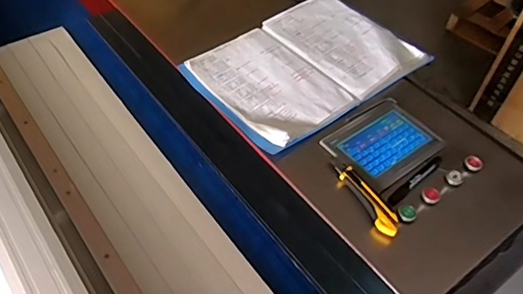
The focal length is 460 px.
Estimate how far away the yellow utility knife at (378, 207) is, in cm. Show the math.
Edges: (335, 168), (397, 234)
Real span across the line of sight ≈ 14.9 cm
Apparent span = √((397 - 335)² + (234 - 168)²) = 91 px
Depth = focal length · real span / apparent span = 460 · 14.9 / 91 = 75.3 cm
